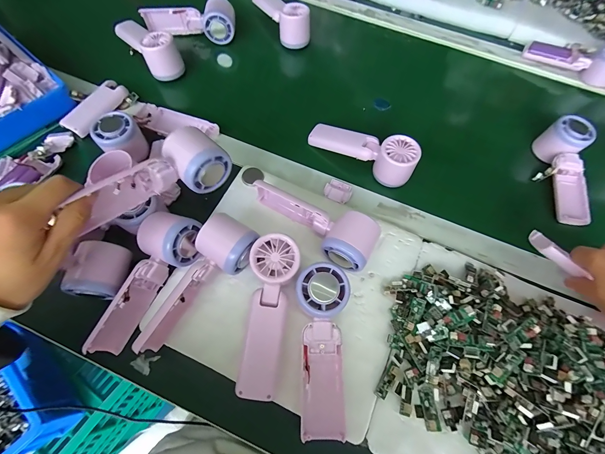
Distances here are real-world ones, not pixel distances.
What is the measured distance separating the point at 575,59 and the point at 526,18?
12.2 cm

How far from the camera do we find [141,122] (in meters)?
0.430

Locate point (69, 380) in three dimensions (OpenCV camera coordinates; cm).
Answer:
(-45.0, 29.7, 55.0)

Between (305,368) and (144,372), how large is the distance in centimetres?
17.7

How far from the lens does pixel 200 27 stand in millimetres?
531

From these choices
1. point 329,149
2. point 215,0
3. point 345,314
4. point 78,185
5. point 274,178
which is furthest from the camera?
point 215,0

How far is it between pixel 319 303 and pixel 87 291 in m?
0.247

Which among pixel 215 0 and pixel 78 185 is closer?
pixel 78 185

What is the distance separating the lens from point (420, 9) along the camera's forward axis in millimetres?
594

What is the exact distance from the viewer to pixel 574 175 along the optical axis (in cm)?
42.8

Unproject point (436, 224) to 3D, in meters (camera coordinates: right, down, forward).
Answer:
(0.191, -0.003, 0.408)

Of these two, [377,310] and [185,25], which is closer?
[377,310]

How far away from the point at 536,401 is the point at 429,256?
0.172 m

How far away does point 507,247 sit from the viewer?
0.397 meters

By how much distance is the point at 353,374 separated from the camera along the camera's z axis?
0.311 meters

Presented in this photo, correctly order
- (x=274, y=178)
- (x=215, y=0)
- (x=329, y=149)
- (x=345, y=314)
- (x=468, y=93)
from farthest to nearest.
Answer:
(x=468, y=93)
(x=215, y=0)
(x=329, y=149)
(x=274, y=178)
(x=345, y=314)

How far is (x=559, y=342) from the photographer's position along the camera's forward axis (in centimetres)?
28.4

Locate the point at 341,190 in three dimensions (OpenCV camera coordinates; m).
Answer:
(0.056, -0.052, 0.408)

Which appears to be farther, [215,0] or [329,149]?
[215,0]

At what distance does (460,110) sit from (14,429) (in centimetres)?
110.7

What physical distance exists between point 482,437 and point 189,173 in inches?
15.36

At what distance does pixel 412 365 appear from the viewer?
0.998ft

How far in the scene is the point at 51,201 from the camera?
22.9 centimetres
